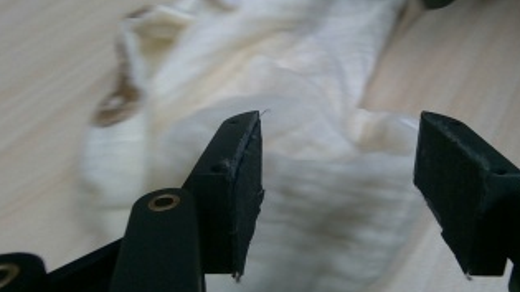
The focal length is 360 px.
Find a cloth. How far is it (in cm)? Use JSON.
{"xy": [268, 47], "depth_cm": 19.2}
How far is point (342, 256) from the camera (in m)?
0.148
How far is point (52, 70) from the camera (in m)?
0.185
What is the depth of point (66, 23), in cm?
20.2
